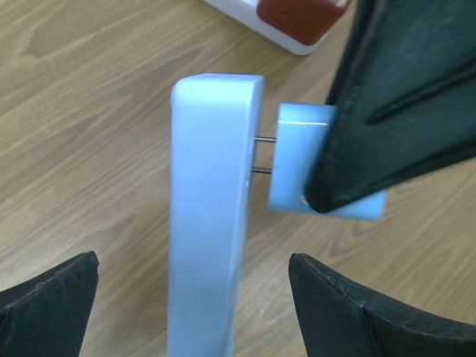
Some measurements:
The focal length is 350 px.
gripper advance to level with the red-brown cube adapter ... 0.193 meters
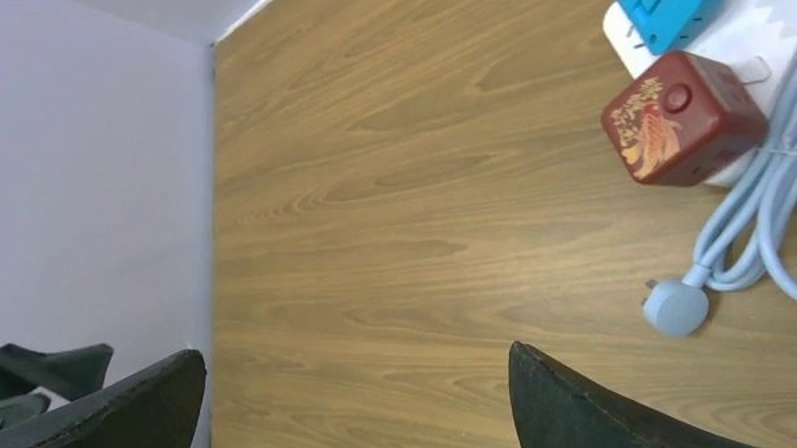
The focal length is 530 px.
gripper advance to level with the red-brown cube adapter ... 0.161 meters
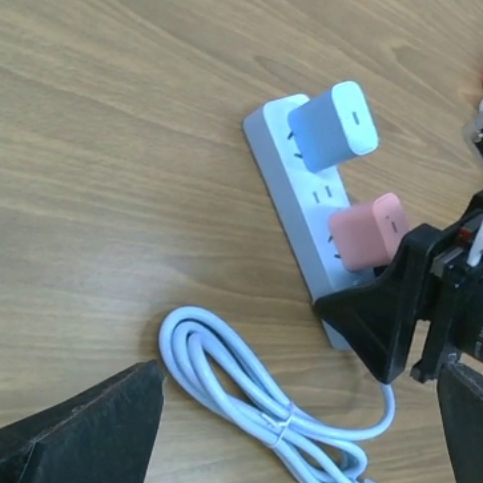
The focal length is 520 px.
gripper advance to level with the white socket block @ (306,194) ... 0.188 meters
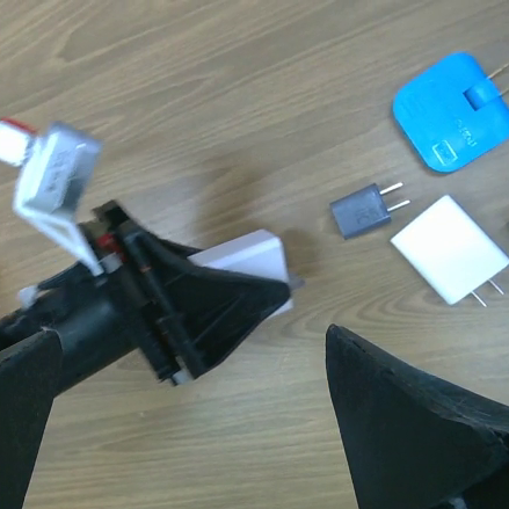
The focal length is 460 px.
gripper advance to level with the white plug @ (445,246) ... 0.123 meters
